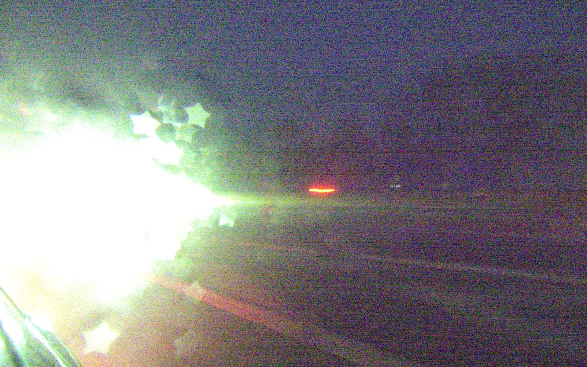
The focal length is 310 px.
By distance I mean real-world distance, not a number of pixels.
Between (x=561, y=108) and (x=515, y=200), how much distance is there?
34.8 metres

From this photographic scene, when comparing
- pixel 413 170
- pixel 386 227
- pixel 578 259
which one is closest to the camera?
pixel 578 259

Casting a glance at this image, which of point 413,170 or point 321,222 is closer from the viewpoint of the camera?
point 321,222

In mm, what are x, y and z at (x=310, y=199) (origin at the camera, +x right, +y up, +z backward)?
(1434, -1106, -20363)

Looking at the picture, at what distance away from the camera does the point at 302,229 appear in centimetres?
959

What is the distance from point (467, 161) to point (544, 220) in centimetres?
4391

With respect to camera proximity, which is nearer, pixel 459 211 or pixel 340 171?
pixel 459 211

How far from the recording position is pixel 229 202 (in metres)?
24.0

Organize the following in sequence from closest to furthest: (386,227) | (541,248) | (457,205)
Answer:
(541,248) → (386,227) → (457,205)

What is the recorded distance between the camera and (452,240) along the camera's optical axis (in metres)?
7.26

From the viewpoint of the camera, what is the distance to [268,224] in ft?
35.3

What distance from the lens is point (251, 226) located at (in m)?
10.5

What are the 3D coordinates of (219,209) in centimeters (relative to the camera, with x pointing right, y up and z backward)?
(-404, -152, -1775)

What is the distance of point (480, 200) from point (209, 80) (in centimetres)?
1733

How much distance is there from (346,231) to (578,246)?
5082mm

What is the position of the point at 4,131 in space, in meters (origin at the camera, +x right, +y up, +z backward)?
(-3.09, 0.53, -3.31)

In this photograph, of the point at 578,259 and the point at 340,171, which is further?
the point at 340,171

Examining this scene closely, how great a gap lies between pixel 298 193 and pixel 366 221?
10.1 m

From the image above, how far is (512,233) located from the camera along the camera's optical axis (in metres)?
7.79

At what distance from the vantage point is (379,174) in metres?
50.5

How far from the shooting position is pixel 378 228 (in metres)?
9.12

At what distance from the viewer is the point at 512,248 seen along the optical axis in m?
6.44

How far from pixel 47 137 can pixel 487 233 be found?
923cm
